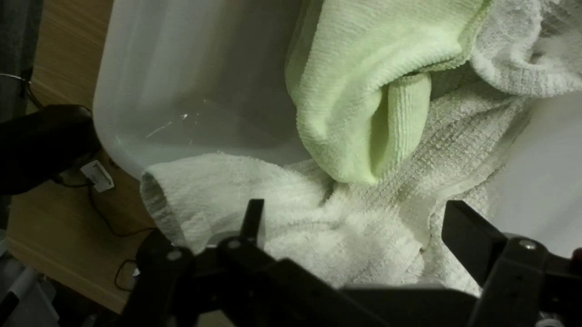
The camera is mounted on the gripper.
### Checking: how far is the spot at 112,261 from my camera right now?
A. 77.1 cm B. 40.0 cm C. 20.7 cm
A

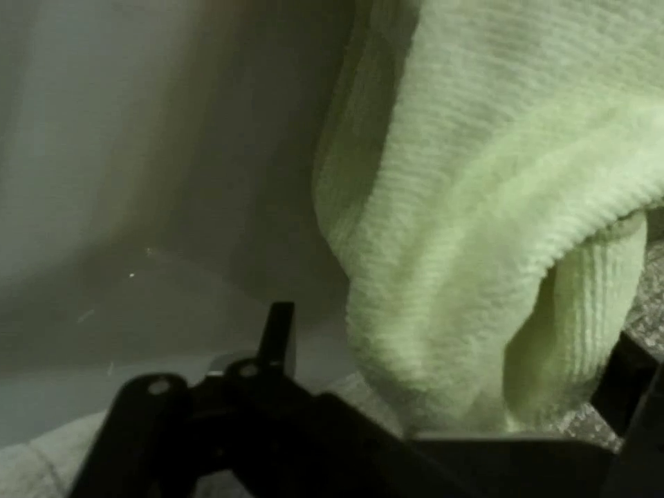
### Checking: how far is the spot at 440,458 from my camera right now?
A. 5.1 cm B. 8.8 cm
B

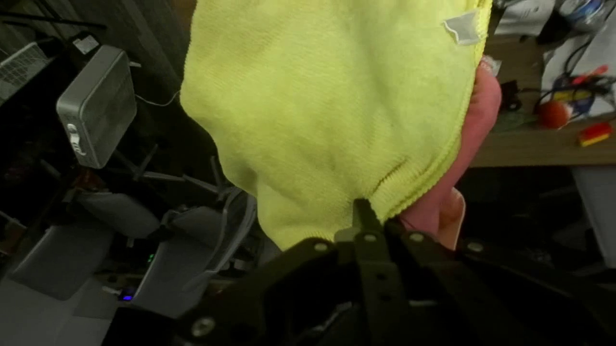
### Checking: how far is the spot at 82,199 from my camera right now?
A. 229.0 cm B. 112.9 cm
A

